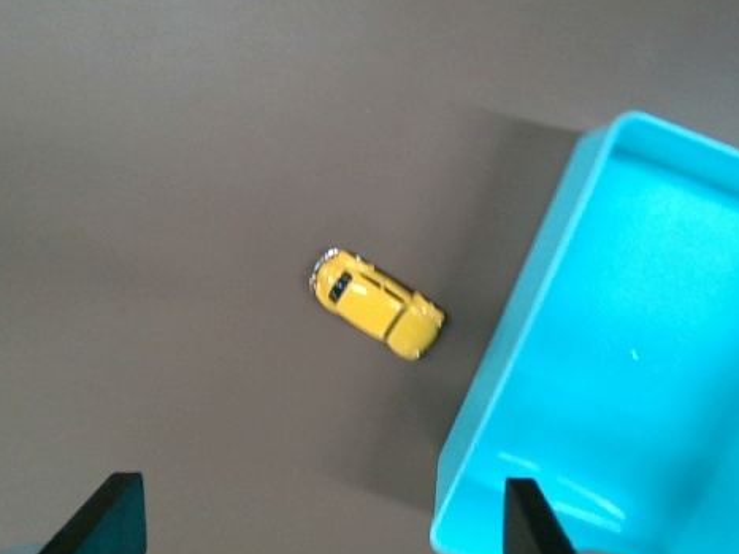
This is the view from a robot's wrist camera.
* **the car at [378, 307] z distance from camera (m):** 0.46
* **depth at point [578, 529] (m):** 0.52
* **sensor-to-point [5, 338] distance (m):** 0.52
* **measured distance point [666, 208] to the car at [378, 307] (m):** 0.23
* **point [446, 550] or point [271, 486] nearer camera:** point [446, 550]
